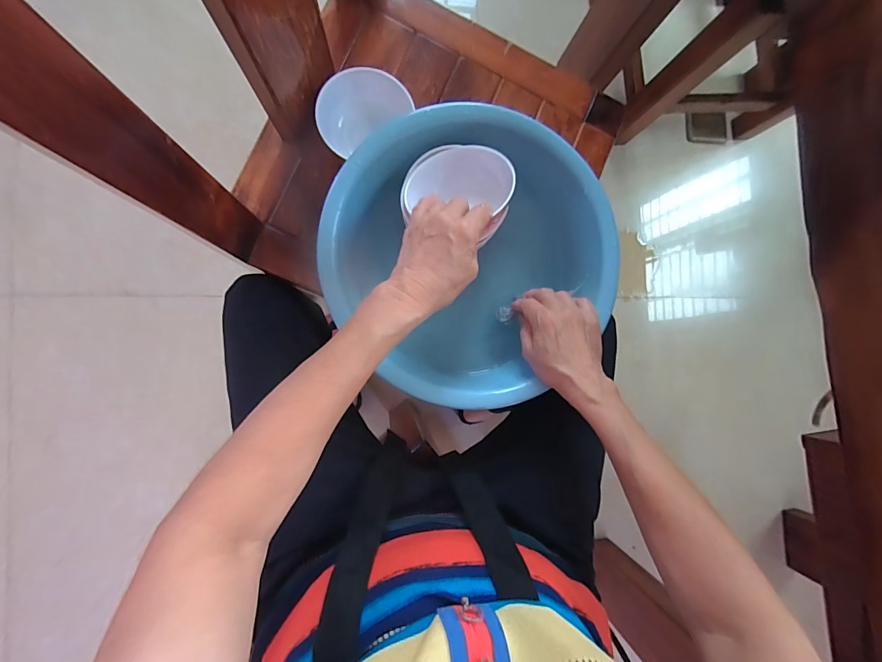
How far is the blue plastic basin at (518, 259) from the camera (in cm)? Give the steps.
Opposite edges: (474, 102), (476, 410)
Actual size ≈ 37.3 cm
Size in pixels = √((476 - 474)² + (410 - 102)²) = 308 px
Focal length ≈ 390 px
Distance from the camera = focal length · actual size / size in pixels = 390 · 37.3 / 308 = 47.2 cm
